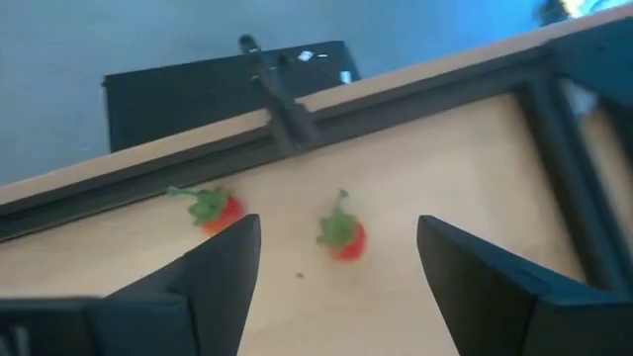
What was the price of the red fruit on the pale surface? The photo cannot tell this.
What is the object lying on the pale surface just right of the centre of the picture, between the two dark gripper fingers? It is a red strawberry with a green leafy top and stem.
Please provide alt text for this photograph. Two strawberries with green tops lie on a pale wooden surface beside a dark frame, seen between the dark fingers of a gripper.
Which is nearest the camera out of the point at x=496, y=287 and the black frame rail seen at x=298, y=130? the point at x=496, y=287
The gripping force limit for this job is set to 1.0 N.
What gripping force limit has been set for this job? The gripping force limit is set to 1.0 N.
